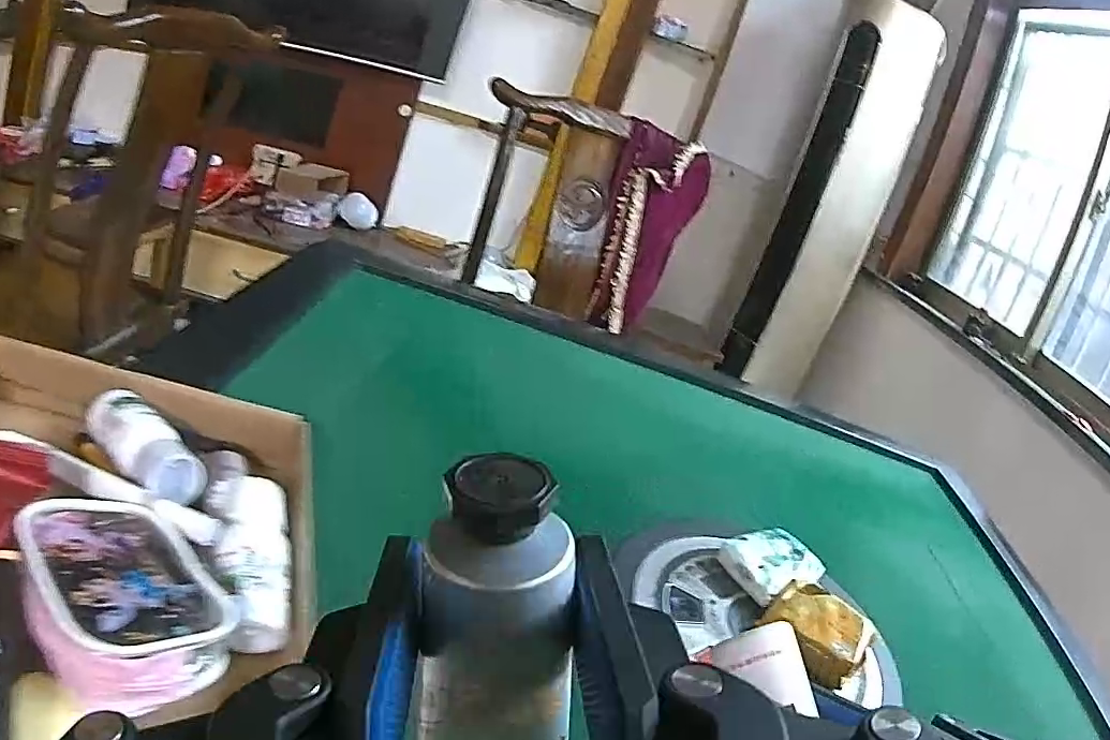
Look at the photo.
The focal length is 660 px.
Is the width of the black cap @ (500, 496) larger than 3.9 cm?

Nope

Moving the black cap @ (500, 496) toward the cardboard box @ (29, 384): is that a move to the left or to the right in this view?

left

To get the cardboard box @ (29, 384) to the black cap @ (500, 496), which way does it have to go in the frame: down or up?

down

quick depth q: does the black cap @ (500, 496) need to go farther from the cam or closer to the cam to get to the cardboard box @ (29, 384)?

farther

